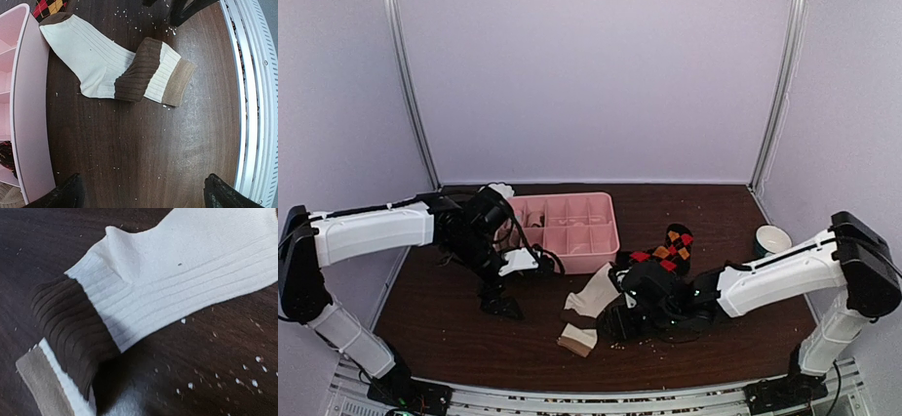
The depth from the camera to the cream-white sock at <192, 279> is 139 millimeters.
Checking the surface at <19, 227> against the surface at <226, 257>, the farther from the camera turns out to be the surface at <19, 227>.
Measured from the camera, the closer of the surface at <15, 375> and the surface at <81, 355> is the surface at <81, 355>.
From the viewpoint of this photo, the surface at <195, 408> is 125 millimeters away.
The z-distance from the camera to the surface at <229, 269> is 132 millimeters.
